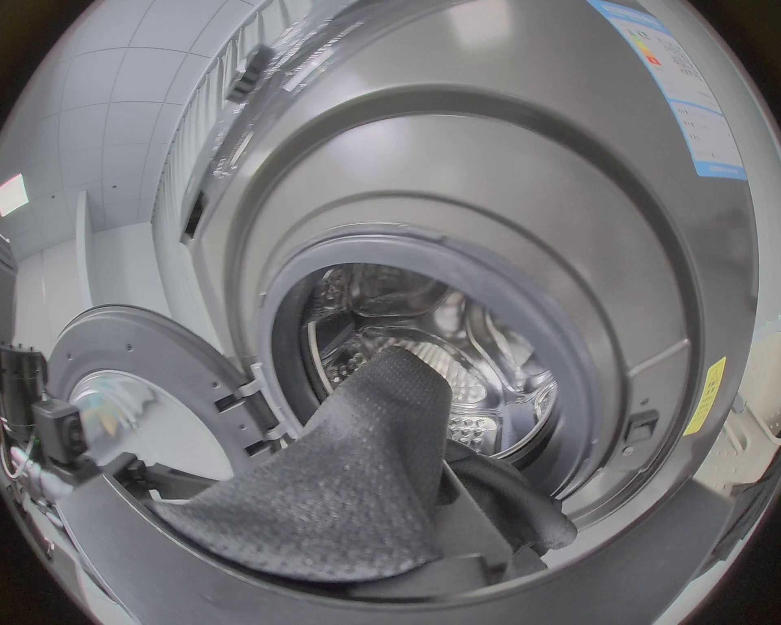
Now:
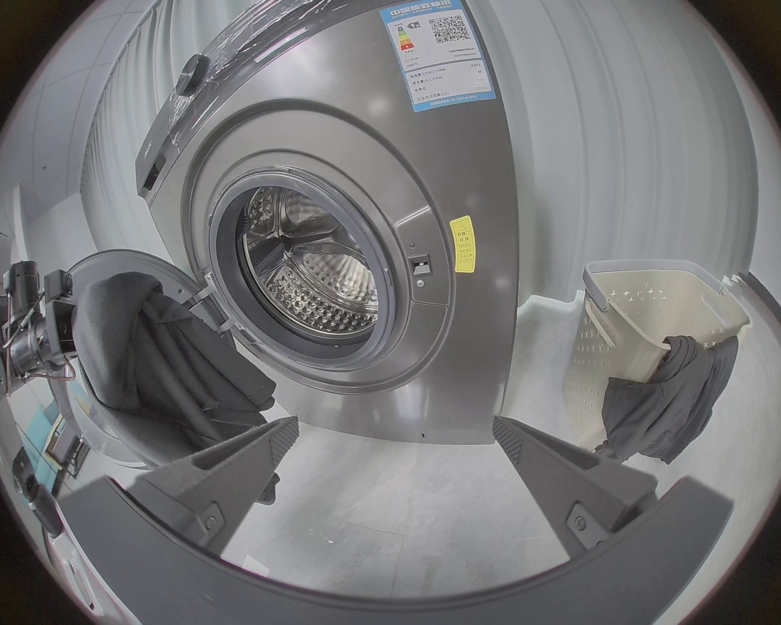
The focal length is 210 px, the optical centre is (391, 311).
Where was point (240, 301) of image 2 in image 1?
[297, 409]
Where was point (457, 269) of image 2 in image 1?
[685, 431]
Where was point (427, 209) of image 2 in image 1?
[684, 345]
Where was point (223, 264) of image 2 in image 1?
[279, 356]
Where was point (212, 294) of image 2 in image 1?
[261, 392]
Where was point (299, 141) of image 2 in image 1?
[472, 179]
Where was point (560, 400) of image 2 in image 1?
out of view
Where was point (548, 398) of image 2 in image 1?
out of view
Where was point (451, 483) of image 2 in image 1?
out of view
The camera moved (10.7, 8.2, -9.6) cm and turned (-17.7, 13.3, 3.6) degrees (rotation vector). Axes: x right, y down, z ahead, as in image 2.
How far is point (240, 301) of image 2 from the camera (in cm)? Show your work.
Match in image 1: (297, 409)
Lens distortion: too large to triangulate
Estimated depth ≈ 34.6 cm
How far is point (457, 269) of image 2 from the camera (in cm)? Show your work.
Match in image 1: (685, 431)
Lens distortion: too large to triangulate
Estimated depth ≈ 20.3 cm
